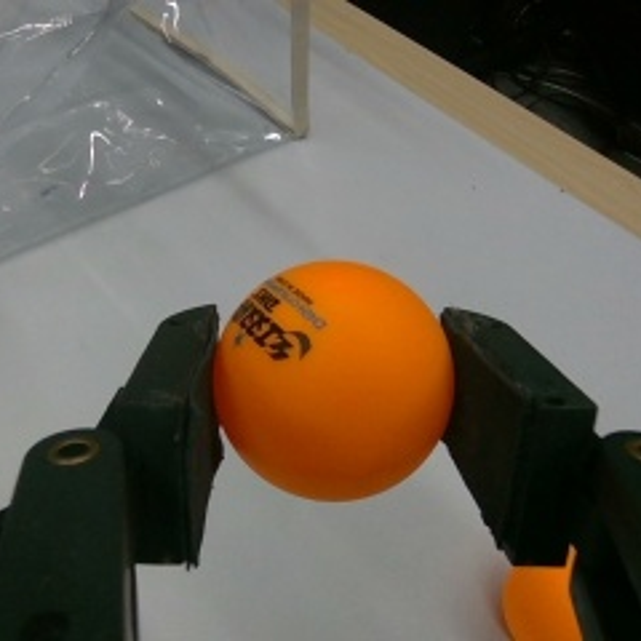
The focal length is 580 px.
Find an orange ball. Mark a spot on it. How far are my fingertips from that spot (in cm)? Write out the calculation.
Where the fingertips would meet: at (328, 353), depth ~ 11.2 cm
Orange ball: at (332, 367), depth ~ 7.7 cm
Forward = object depth - fingertip depth = 7.7 - 11.2 = -3.5 cm
Right of the fingertips ~ -0.2 cm
Down from the fingertips ~ 0.0 cm
Distance = sqrt(forward**2 + right**2 + down**2) = sqrt((-3.5)**2 + (-0.2)**2 + 0.0**2) = 3.5 cm
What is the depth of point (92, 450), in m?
0.067
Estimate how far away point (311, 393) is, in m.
0.076
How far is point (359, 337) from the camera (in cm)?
7.9
